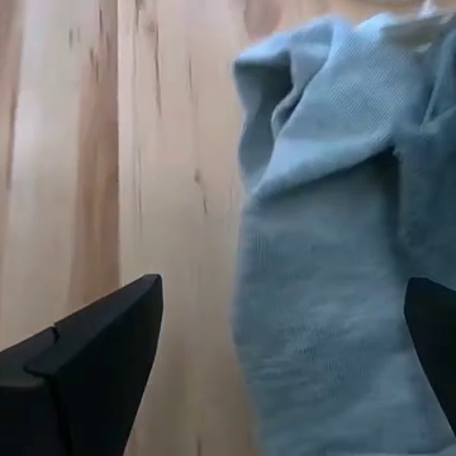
In the gripper frame, how far must I translate up or down so I'm aligned with the light blue cloth at 413,176 in millimeters? No need to be exact. Answer: Up: 27 millimetres
Does the end effector have to travel left to line up with the light blue cloth at 413,176? Answer yes or no. Answer: No
If the hand keeps moving straight where it points, how far until the fingertips are level with the light blue cloth at 413,176 in millimeters? No need to be exact. Answer: 35 millimetres
